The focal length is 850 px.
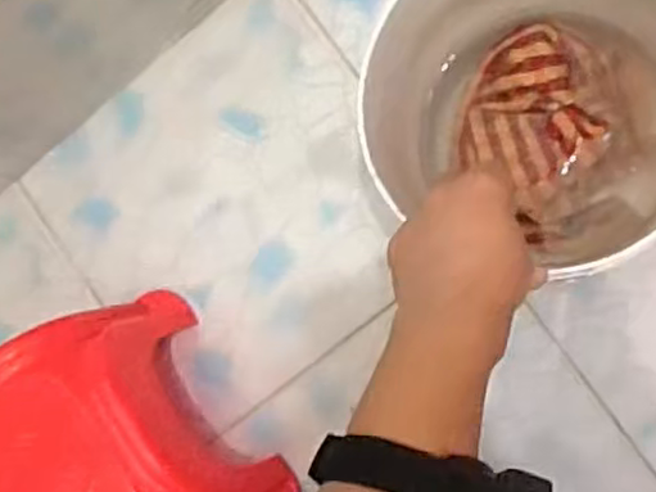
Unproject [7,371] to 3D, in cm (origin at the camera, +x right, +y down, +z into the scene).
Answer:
(-22.5, 9.2, 63.3)

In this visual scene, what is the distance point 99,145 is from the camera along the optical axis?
789 millimetres

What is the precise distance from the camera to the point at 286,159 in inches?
29.16

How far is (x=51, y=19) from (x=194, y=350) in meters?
0.280

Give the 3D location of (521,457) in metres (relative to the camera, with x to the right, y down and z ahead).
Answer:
(0.156, 0.171, 0.660)

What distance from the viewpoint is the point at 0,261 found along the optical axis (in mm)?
800

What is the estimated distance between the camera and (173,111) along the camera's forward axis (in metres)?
0.772

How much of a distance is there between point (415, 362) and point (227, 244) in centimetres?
39.9

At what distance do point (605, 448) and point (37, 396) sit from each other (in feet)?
1.393

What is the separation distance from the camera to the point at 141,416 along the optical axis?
605 millimetres

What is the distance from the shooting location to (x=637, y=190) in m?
0.614

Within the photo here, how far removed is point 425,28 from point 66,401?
35.0cm

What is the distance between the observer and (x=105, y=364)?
625mm

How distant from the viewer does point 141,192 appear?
0.779 metres

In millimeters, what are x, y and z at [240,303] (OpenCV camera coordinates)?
(-72, 51, 738)

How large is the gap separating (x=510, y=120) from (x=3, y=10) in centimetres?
36.2

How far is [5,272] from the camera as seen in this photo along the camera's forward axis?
79.6cm

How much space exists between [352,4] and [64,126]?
26.9 centimetres
